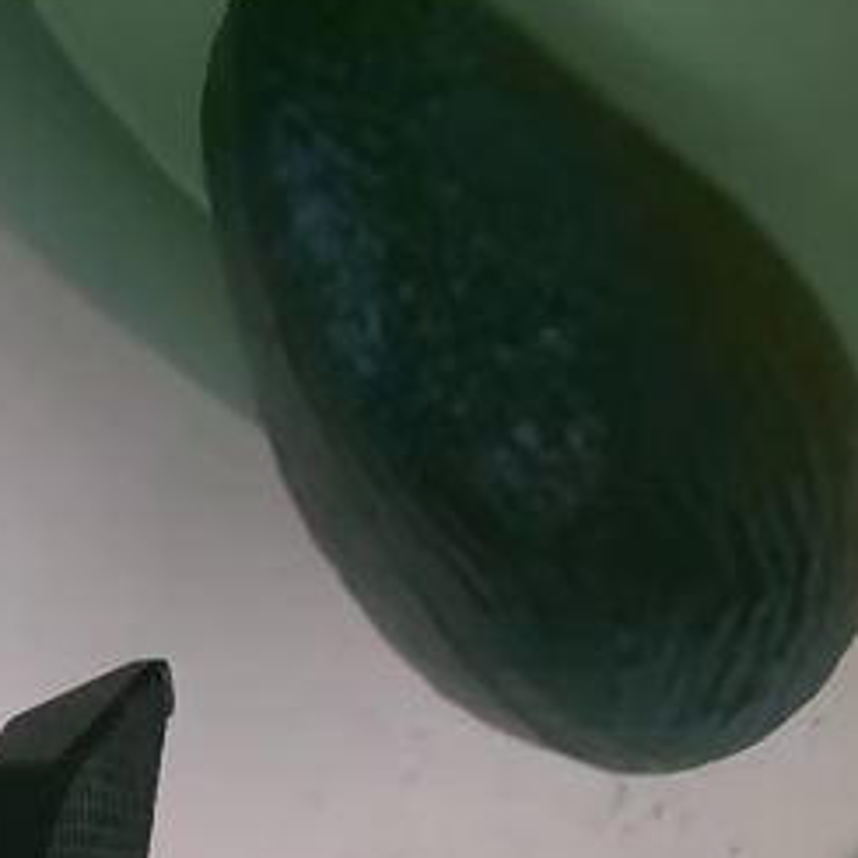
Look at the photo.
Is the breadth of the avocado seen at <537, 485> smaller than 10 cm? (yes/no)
Yes.
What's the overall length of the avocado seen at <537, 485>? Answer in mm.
Approximately 96 mm.
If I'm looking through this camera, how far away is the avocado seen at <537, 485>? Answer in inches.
Approximately 5.4 in.
